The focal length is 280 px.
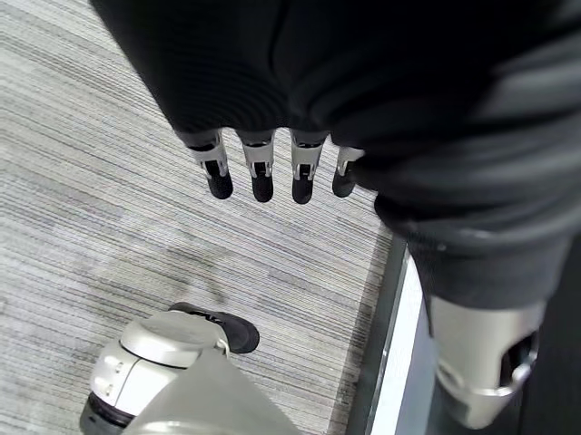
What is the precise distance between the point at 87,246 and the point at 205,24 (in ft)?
1.96

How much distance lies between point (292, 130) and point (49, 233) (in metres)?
0.59

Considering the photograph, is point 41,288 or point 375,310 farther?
point 375,310

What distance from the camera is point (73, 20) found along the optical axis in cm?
57.0

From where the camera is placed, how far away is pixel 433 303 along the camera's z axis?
0.242 feet

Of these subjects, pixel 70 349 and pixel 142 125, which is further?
pixel 142 125

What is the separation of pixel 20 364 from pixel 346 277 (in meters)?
0.62

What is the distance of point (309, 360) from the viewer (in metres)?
0.61

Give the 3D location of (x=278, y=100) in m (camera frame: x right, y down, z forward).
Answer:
(-0.005, -0.035, 0.074)

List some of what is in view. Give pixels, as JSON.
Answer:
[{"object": "floor", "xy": [108, 208]}]

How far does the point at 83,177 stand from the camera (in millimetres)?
536

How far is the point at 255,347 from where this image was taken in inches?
22.42

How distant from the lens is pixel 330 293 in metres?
0.65

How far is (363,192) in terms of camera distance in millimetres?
710

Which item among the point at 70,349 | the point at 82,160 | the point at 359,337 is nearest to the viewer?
the point at 70,349

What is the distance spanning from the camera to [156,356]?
0.780 feet

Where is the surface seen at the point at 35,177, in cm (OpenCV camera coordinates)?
(-47.7, -10.6, 51.3)

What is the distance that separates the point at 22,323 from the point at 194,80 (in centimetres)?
61.5
